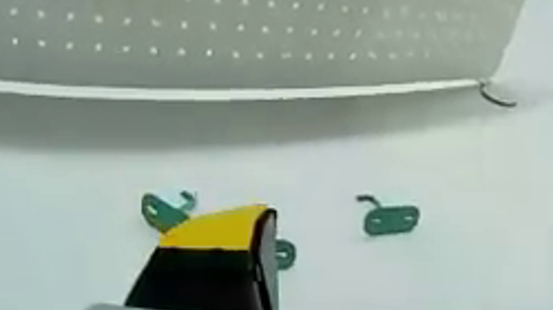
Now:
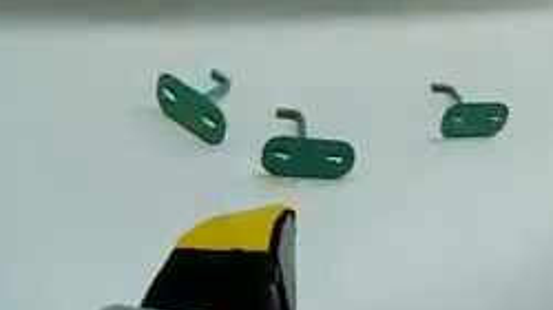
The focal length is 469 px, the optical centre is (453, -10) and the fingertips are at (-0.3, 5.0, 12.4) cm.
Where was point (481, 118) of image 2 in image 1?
[396, 219]
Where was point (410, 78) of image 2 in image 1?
[339, 191]
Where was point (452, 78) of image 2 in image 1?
[372, 189]
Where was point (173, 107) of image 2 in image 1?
[155, 219]
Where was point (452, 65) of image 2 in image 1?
[374, 177]
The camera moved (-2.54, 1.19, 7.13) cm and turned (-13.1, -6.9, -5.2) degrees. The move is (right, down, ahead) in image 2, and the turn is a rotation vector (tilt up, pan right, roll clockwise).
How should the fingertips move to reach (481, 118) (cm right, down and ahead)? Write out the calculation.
Match in image 1: (396, 219)
Lens distortion: too large to triangulate
Depth ≈ 26.9 cm
Right of the camera ≈ 1.6 cm
Down from the camera ≈ 7.5 cm
From the fingertips = (right, down, depth) - fingertips = (1.6, 7.5, 26.9) - (-0.3, 5.0, 12.4) = (1.9, 2.5, 14.5) cm
Would closing now pinch that exact spot? no
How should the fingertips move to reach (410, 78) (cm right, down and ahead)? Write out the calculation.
Match in image 1: (339, 191)
Lens distortion: too large to triangulate
Depth ≈ 29.9 cm
Right of the camera = (x - centre x) · depth / focal length = (410 - 453) · 29.9 / 469 = -2.7 cm
Down from the camera = (y - centre y) · depth / focal length = (78 - (-10)) · 29.9 / 469 = 5.6 cm
From the fingertips = (right, down, depth) - fingertips = (-2.7, 5.6, 29.9) - (-0.3, 5.0, 12.4) = (-2.4, 0.6, 17.5) cm
Would closing now pinch that exact spot? no
